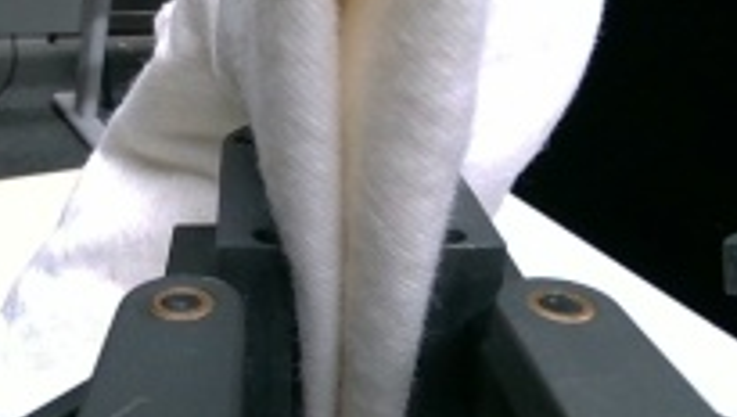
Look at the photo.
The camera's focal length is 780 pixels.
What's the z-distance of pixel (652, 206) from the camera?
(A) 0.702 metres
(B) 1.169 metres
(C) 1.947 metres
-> B
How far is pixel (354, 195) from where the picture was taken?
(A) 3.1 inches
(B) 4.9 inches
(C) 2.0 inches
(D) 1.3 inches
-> A
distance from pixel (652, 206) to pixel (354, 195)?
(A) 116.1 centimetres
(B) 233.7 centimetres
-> A
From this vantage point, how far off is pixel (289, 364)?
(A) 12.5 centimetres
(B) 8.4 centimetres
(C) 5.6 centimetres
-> B
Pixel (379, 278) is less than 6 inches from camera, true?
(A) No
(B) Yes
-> B
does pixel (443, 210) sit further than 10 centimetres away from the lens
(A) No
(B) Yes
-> A
